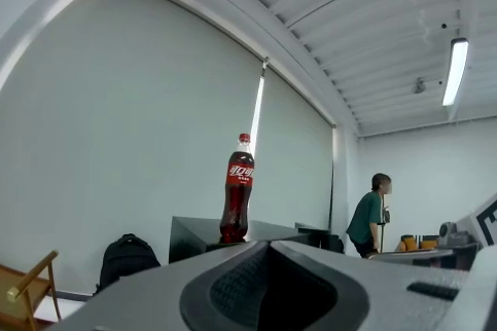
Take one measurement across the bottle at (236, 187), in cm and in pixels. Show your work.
Real size ≈ 5.9 cm
Endpoints: (224, 187), (251, 189)
Size in pixels = √((251 − 224)² + (189 − 187)²) = 27 px
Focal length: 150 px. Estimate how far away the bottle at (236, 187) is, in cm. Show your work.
Depth = focal length × real size ÷ size in pixels = 150 × 5.9 ÷ 27 = 32.8 cm
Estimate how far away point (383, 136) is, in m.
3.06
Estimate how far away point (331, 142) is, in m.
2.68
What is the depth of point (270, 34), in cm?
130.1
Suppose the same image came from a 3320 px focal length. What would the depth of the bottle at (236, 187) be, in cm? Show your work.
Depth = focal length × real size ÷ size in pixels = 3320 × 5.9 ÷ 27 = 725.5 cm
